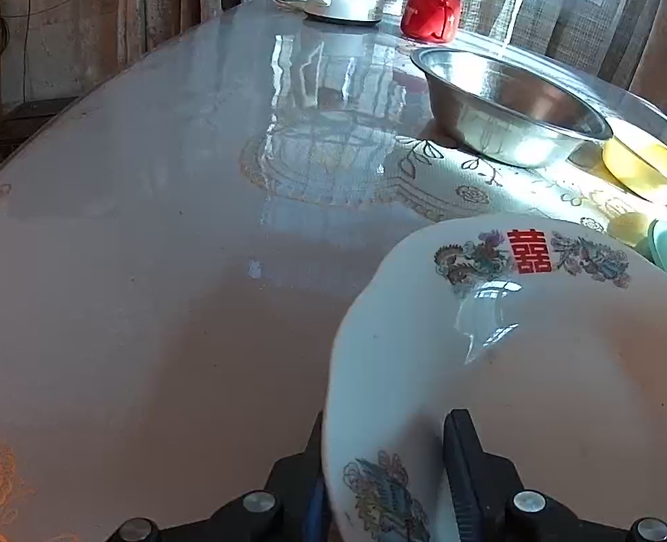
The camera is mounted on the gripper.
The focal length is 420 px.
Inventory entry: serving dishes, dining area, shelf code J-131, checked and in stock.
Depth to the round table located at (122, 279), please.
approximately 6.9 inches
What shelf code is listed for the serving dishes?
J-131
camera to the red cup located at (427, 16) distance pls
approximately 21.8 inches
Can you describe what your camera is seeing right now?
My black gripper is at the edge of a white plate with floral decoration and a red character on its rim, above a glossy table. Farther back on the table are a shiny metal bowl, a yellow container and a red item, with curtains behind them.
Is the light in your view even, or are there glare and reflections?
Uneven, with glare and reflections
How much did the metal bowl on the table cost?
Can't tell from the photo
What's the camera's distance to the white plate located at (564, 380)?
approximately 5.7 inches
